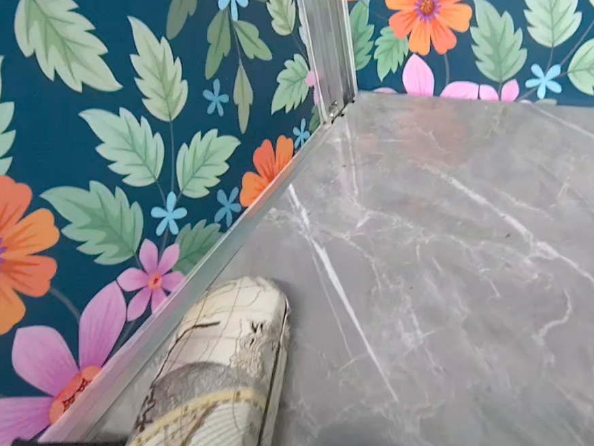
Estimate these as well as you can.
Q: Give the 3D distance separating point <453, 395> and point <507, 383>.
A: around 28 mm
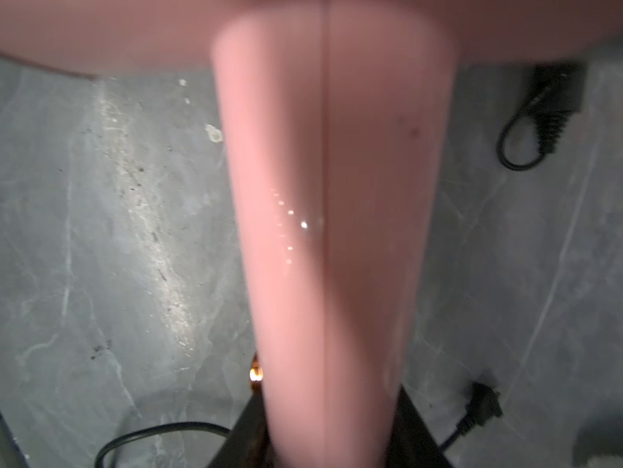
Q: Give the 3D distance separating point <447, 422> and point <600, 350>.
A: around 183 mm
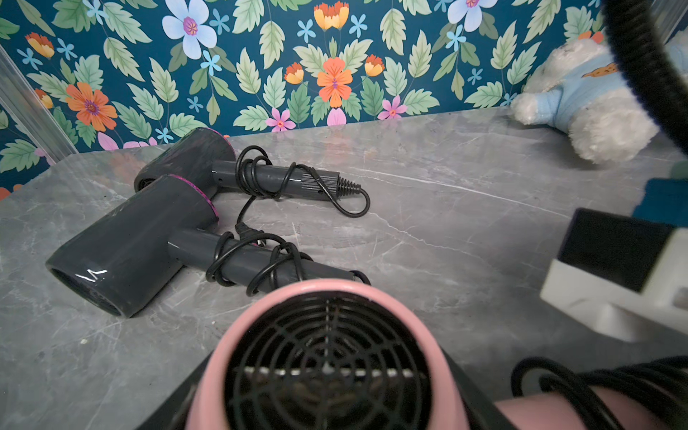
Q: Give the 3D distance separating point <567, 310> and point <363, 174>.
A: around 267 mm
